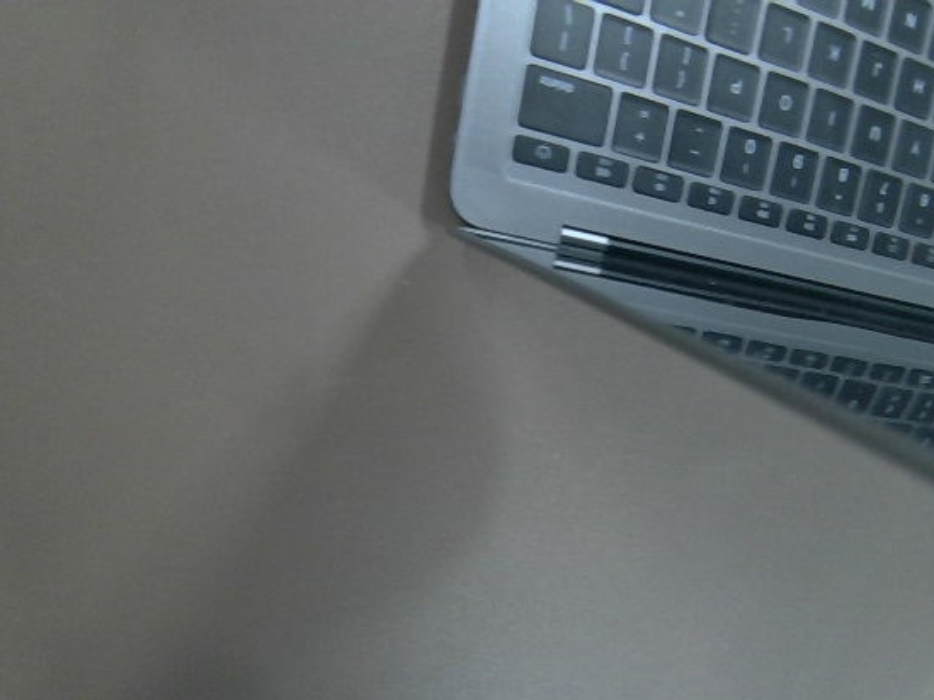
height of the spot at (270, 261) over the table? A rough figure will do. Relative to the table, the height of the spot at (270, 261) is 0.00 meters.
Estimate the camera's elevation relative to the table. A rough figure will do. The camera is 0.21 meters above the table.
